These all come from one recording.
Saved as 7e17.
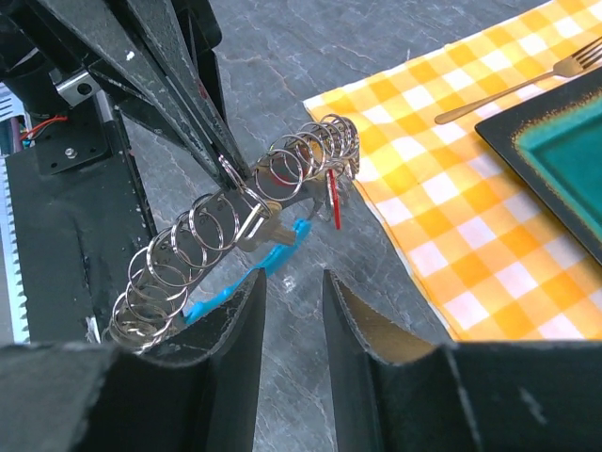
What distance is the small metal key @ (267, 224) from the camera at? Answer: Around 15.3 centimetres
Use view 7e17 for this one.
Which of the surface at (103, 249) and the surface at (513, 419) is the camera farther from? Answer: The surface at (103, 249)
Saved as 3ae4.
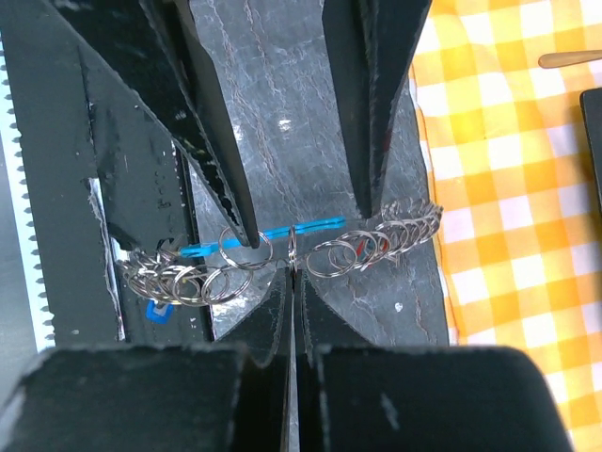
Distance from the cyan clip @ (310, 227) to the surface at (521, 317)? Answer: Around 18.8 centimetres
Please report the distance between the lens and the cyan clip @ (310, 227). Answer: Around 28.3 centimetres
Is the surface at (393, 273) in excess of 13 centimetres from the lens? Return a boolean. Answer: True
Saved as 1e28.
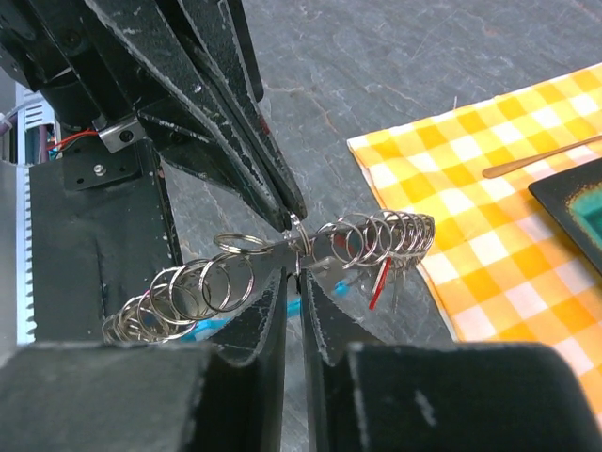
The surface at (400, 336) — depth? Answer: Around 28.7 centimetres
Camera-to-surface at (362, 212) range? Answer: Around 34.0 centimetres
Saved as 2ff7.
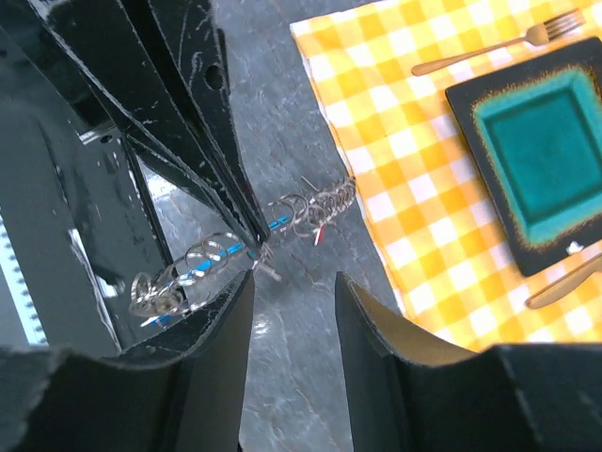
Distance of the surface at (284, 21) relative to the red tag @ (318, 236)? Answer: Around 22.5 centimetres
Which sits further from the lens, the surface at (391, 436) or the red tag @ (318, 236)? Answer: The red tag @ (318, 236)
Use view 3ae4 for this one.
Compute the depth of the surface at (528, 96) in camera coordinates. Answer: Around 29.7 centimetres
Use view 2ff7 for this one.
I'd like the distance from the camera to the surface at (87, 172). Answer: Around 33.2 centimetres
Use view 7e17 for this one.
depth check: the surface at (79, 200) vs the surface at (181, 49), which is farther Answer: The surface at (79, 200)
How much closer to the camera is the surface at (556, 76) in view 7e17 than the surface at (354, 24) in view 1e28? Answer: 9.0 centimetres
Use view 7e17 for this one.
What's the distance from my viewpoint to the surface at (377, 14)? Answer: Around 45.1 centimetres
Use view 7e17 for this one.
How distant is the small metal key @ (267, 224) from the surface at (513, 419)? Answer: Around 12.8 centimetres
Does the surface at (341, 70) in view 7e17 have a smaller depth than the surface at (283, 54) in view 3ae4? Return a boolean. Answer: False
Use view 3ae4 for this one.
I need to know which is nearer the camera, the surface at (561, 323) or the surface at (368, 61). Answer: The surface at (368, 61)
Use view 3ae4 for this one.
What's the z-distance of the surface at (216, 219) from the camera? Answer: Around 28.9 centimetres
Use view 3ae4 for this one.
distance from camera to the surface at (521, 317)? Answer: Around 29.7 centimetres
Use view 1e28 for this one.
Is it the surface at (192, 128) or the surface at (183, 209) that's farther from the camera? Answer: The surface at (183, 209)
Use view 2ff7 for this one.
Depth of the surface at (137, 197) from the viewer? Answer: Around 33.9 centimetres
